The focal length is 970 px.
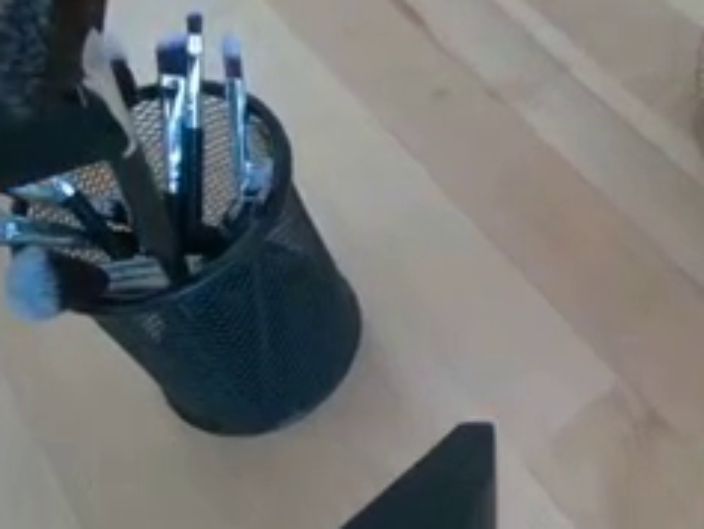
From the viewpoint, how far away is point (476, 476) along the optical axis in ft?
0.286

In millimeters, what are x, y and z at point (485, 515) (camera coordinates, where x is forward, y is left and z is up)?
(86, -12, -23)

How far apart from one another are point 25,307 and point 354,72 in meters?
0.237

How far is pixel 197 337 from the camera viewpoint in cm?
31.5

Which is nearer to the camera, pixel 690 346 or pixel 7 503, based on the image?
pixel 690 346

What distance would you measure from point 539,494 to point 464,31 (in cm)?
23.9

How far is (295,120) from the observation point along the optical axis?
463 millimetres

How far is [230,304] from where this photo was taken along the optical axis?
30.9 centimetres

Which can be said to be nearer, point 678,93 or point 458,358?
point 458,358

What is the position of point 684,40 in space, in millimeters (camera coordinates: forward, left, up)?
(427, -152, 103)

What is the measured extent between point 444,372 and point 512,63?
0.162 meters

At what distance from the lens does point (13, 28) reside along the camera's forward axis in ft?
0.689

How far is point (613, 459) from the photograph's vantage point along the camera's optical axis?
32.6 cm

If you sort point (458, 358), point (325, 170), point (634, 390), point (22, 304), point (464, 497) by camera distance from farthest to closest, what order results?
point (325, 170) > point (458, 358) > point (634, 390) > point (22, 304) > point (464, 497)

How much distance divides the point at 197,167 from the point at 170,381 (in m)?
0.077

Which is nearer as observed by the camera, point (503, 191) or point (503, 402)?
point (503, 402)

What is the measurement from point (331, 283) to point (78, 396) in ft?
0.399

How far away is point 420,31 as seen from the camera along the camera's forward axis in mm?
476

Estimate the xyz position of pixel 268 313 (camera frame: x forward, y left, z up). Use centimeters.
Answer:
(32.4, 2.6, -1.6)

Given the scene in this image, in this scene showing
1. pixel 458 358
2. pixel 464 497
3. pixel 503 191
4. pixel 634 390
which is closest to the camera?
pixel 464 497

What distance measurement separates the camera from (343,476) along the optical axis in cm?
35.2

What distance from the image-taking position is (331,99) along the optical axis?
1.525ft

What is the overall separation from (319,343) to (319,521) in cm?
6.3
